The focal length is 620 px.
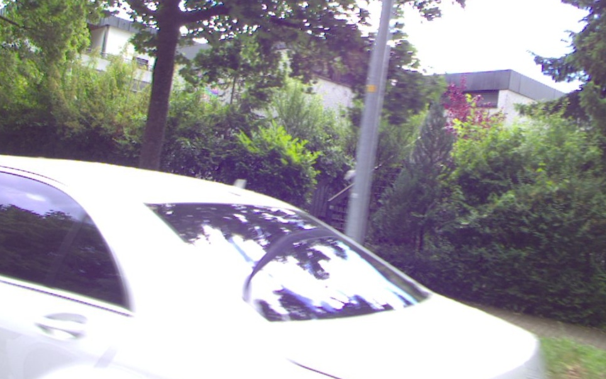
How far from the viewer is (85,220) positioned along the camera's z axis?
2237mm

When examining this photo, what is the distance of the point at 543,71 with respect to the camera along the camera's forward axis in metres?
12.6

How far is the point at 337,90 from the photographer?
1760 cm

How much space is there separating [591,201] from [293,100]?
724 cm

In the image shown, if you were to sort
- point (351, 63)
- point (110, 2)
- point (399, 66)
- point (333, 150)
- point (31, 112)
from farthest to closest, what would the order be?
point (31, 112)
point (333, 150)
point (351, 63)
point (110, 2)
point (399, 66)

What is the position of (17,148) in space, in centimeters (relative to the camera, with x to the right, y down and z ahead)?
(-781, -110, 1715)

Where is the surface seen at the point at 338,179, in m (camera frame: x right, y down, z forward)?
(0.89, -0.26, 15.70)

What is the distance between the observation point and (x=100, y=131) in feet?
50.4

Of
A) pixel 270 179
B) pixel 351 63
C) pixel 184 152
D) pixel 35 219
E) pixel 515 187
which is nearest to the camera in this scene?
pixel 35 219

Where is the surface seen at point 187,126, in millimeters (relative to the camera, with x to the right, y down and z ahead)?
(-2564, -1346, 13843)

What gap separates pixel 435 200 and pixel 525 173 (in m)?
1.73

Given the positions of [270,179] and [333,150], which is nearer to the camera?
[270,179]

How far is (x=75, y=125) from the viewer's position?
14837mm

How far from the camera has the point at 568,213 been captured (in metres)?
10.1

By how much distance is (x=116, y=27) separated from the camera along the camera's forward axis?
28.3m

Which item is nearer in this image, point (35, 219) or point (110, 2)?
point (35, 219)

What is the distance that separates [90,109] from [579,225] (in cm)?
1165

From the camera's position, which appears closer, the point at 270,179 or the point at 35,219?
the point at 35,219

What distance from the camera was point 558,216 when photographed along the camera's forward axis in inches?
380

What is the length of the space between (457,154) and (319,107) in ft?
20.6

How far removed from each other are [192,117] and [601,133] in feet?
26.6

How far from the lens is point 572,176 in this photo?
10859mm

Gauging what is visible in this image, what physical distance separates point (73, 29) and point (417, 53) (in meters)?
9.92
